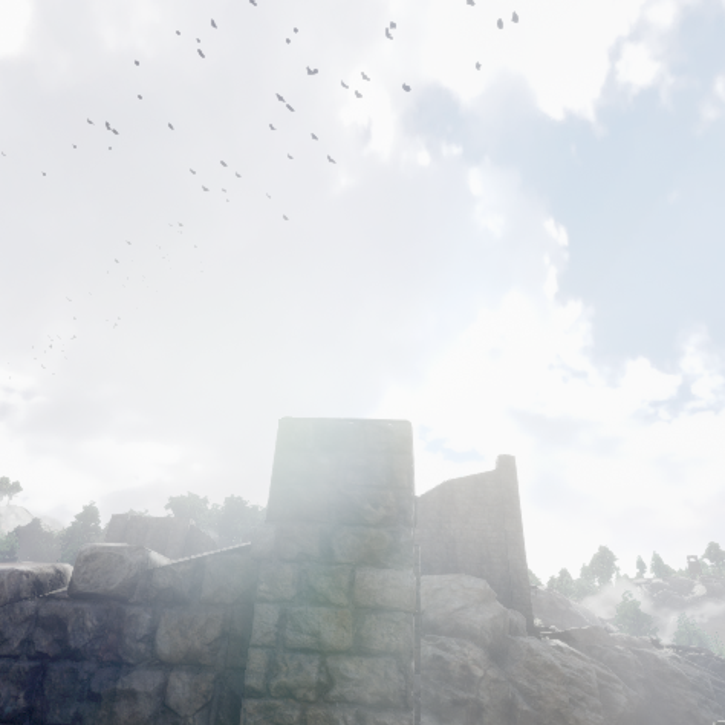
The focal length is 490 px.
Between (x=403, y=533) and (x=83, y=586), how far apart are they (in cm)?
298

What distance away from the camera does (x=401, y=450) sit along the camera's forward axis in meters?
4.51

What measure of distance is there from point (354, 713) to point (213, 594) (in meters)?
1.59

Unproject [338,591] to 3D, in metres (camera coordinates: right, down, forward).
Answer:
(-0.19, 1.94, 3.91)

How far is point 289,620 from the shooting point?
12.6 ft

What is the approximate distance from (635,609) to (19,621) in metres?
87.3

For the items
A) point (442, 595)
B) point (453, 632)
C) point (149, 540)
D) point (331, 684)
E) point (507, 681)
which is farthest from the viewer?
point (149, 540)

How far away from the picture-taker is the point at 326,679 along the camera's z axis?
11.8 ft

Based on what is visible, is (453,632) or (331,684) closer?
(331,684)

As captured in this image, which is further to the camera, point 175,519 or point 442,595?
point 175,519

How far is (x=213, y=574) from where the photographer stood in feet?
14.3

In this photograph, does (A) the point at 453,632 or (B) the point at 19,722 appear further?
(A) the point at 453,632

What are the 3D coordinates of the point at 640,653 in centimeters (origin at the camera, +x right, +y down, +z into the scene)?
(1764, 1893, 2979)

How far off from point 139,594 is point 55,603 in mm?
793

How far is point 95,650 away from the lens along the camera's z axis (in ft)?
13.5

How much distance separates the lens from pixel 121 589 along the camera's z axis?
4.33 meters

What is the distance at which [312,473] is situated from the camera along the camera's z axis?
4.47 metres

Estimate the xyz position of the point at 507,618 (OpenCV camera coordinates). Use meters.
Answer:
(8.31, 15.11, 27.13)

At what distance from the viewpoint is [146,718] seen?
3.81m

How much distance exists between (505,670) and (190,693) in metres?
26.2

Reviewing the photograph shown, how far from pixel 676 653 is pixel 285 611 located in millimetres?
40938

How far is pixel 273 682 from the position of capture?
361cm

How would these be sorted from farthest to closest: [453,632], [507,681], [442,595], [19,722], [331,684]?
[442,595] → [453,632] → [507,681] → [19,722] → [331,684]
